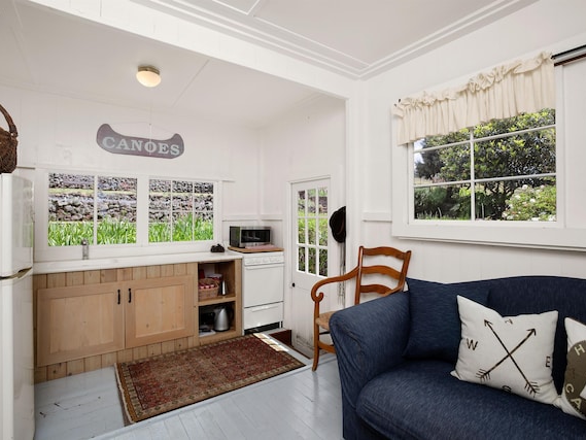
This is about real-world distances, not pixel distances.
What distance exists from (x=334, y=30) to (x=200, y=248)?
2.90 m

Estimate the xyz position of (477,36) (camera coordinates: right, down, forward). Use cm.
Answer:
(125, -124, 213)

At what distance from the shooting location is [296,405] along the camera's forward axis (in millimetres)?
2183

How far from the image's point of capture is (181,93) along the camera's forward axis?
330cm

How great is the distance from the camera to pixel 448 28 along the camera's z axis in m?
2.17

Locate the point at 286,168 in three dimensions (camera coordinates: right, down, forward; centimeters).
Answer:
(-8, -64, 394)

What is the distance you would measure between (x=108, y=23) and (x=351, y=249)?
7.82 feet

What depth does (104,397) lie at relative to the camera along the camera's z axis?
98.7 inches

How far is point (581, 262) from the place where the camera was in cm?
170

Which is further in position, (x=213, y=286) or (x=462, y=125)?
(x=213, y=286)

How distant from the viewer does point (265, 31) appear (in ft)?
7.25

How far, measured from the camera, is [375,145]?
2.82m

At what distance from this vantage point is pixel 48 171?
319 centimetres

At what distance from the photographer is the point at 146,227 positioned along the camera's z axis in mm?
3726

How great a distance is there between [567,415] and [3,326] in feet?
8.04

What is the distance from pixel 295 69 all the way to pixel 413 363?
2238 millimetres

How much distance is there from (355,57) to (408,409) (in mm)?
2490

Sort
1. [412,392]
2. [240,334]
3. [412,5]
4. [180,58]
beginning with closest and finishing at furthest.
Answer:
[412,392] → [412,5] → [180,58] → [240,334]

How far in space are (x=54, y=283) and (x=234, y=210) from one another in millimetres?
2142

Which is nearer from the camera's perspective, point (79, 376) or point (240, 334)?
point (79, 376)

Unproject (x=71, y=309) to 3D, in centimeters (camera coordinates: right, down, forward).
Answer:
(-197, 80, 283)

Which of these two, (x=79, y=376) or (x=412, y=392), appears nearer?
(x=412, y=392)

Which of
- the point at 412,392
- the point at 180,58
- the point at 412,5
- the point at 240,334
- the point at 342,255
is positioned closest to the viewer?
the point at 412,392
